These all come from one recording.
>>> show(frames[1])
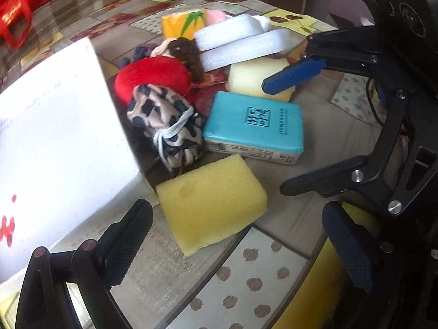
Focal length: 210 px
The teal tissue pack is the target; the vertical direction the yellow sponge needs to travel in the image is up.
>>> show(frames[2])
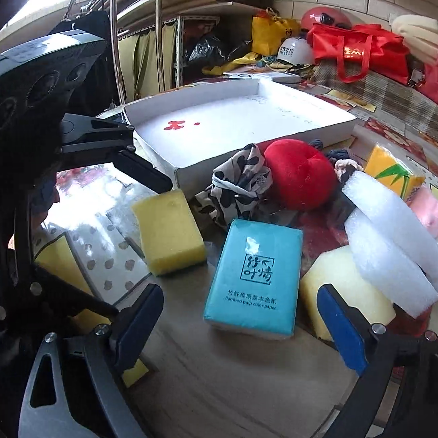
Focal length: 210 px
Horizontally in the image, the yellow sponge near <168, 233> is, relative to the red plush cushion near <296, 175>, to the left.
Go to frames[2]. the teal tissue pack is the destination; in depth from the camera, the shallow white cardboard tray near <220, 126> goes closer
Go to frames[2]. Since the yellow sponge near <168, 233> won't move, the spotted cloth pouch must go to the left in the image to meet it.
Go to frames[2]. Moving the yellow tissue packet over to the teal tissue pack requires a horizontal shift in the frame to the left.
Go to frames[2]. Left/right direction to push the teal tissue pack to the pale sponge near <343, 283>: right.
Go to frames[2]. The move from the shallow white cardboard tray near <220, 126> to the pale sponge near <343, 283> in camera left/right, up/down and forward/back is 0.087 metres to the right, 0.180 metres down and 0.176 metres back.
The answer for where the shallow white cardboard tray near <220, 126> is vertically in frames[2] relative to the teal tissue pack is up.
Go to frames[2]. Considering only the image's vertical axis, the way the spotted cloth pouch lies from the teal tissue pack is up.
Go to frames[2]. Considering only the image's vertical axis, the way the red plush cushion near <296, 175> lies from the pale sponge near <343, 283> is up.
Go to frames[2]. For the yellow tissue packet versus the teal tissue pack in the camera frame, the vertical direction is up.
